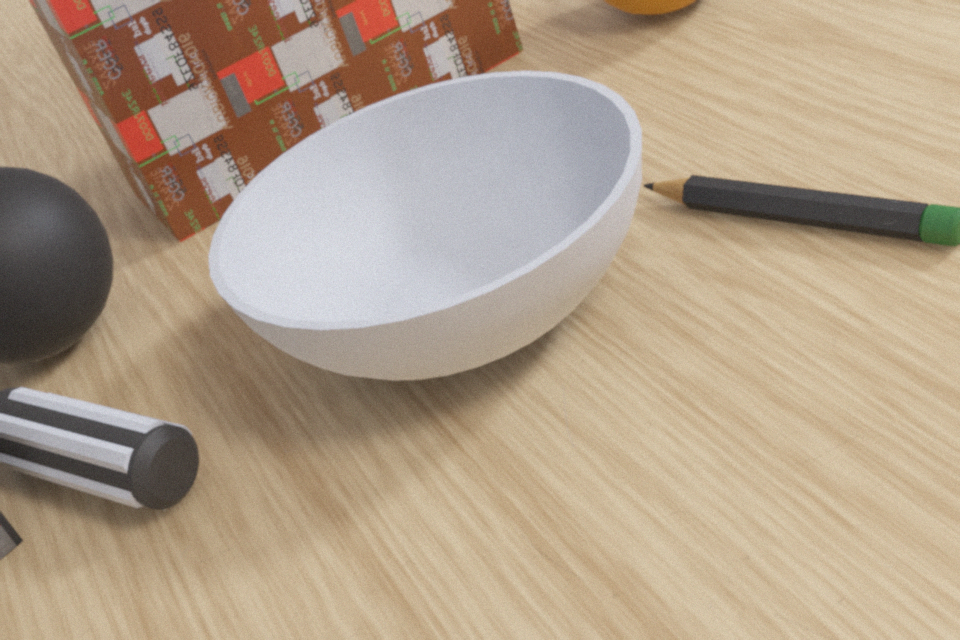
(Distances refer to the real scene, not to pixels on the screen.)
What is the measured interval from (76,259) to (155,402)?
0.055 metres

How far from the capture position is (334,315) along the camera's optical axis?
358 mm

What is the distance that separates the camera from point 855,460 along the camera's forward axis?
26.4cm

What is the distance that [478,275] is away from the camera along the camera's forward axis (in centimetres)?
36.1

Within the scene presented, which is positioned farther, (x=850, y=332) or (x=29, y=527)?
(x=29, y=527)

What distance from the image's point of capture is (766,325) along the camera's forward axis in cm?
30.9

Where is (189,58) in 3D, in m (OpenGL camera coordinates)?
(-0.104, 0.094, -0.418)

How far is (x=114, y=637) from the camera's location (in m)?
0.289

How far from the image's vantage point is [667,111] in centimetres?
41.5

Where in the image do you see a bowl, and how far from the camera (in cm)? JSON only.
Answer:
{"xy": [434, 225], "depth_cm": 38.4}

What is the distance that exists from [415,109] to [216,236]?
0.083m

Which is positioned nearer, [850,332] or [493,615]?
[493,615]

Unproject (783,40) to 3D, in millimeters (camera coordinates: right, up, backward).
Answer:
(113, 104, -432)

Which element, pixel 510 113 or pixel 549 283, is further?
pixel 510 113

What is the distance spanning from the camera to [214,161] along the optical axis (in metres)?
0.438

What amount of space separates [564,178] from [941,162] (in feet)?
0.368

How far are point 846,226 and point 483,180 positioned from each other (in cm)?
11.8

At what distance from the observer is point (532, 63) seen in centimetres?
47.9
